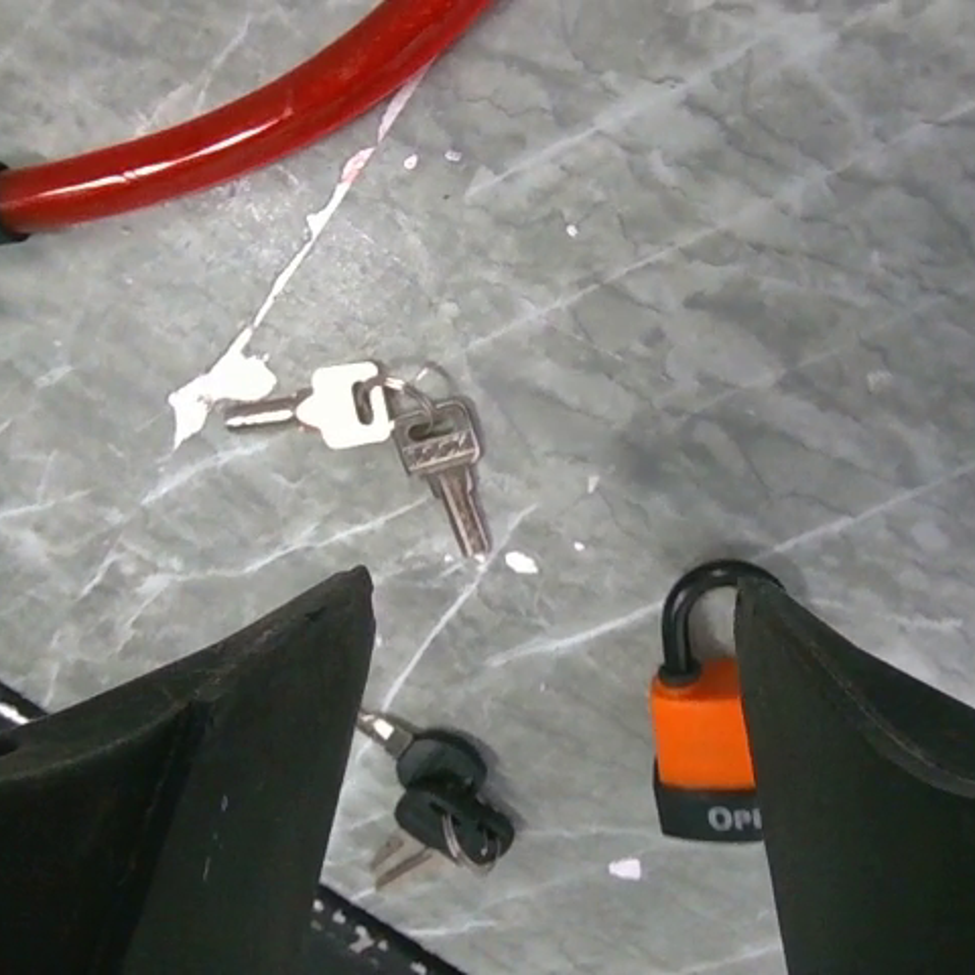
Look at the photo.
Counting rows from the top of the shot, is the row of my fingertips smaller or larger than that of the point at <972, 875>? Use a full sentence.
The row number is smaller for the fingertips.
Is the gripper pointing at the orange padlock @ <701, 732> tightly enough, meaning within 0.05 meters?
No
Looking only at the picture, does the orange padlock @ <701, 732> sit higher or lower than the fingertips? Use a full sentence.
The orange padlock @ <701, 732> is lower in the picture.
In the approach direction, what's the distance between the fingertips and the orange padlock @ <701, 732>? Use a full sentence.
For the fingertips to be even with the orange padlock @ <701, 732>, the arm must advance 0.010 meters.
